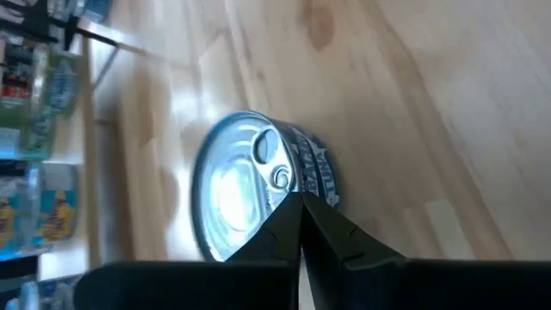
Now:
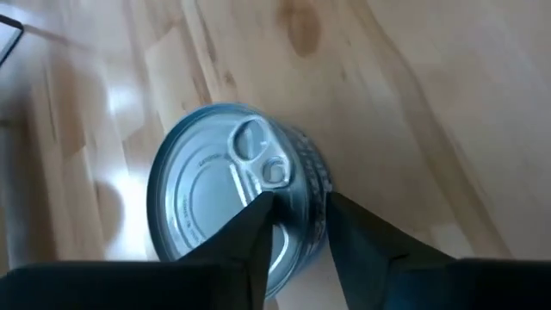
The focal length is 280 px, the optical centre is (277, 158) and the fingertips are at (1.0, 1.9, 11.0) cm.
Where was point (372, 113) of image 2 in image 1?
[377, 101]
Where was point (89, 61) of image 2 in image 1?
[160, 68]
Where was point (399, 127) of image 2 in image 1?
[400, 114]
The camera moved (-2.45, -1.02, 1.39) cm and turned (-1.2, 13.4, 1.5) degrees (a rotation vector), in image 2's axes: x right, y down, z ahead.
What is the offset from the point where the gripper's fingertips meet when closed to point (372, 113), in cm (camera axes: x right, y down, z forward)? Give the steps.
In image 1: (377, 101)
Lens distortion: small
Corrected for the turn = (377, 101) rotated by (1.2, -13.4, -1.5) degrees = (306, 96)
Parallax in x = 306 - 372 = -66 px
Pixels from centre = 306 - 277 = 29 px
Depth = (focal length * move right - pixels from centre * move ahead) / parallax = (280 * (-2.45) - 29 * 1.39) / (-66) = (-686 - 40.31) / (-66) = -726.31 / (-66) = 11.0 cm
Right of the camera = (x - centre x) * depth / focal length = (372 - 277) * 11.0 / 280 = 3.7 cm
Down from the camera = (y - centre y) * depth / focal length = (113 - 158) * 11.0 / 280 = -1.8 cm
From the fingertips = (right, down, depth) - fingertips = (3.7, -1.8, 11.0) - (1.0, 1.9, 11.0) = (2.7, -3.7, 0.0) cm
Would the fingertips close on that exact spot? no
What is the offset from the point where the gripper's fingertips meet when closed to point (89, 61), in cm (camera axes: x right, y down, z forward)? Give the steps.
In image 1: (160, 68)
Lens distortion: small, but there's too little parallax to triangulate reliably
Depth ≈ 20.3 cm
Right of the camera ≈ -13.8 cm
Down from the camera ≈ -7.1 cm
From the fingertips = (right, down, depth) - fingertips = (-13.8, -7.1, 20.3) - (1.0, 1.9, 11.0) = (-14.8, -9.0, 9.3) cm
Would the fingertips close on that exact spot? no
